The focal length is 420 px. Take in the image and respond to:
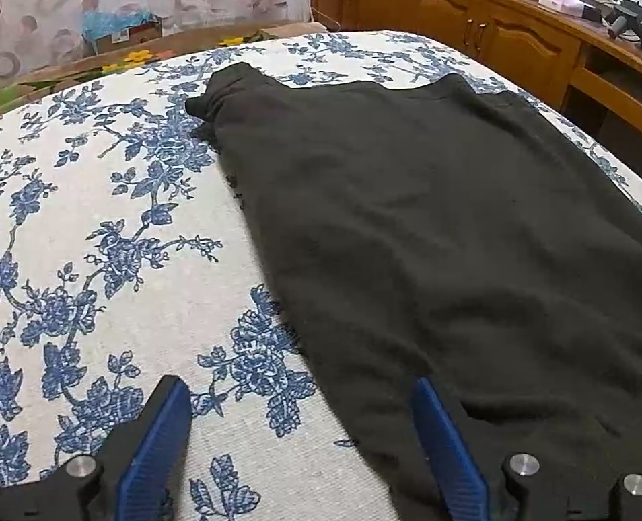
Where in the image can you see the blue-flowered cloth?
(52, 259)

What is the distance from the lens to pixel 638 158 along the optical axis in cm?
99.4

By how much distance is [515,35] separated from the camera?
1.06 m

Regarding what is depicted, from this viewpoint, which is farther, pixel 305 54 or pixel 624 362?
pixel 305 54

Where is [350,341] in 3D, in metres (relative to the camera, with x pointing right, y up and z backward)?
(0.009, -0.025, -0.128)

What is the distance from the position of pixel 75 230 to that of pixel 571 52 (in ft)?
4.20

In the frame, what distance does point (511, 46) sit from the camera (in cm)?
109.5

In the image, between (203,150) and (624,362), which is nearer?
(624,362)

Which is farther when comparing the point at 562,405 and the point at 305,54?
the point at 305,54

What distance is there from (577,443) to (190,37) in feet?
4.71

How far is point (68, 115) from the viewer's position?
0.25 metres

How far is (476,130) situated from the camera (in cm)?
23.1

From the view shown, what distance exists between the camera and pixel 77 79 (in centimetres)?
95.5

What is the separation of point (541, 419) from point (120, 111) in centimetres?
29.1

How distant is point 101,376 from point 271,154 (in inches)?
4.44

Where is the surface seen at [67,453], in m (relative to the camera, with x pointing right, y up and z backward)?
(-0.080, -0.061, -0.102)

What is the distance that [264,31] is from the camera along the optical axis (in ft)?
4.01

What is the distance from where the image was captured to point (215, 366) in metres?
0.13
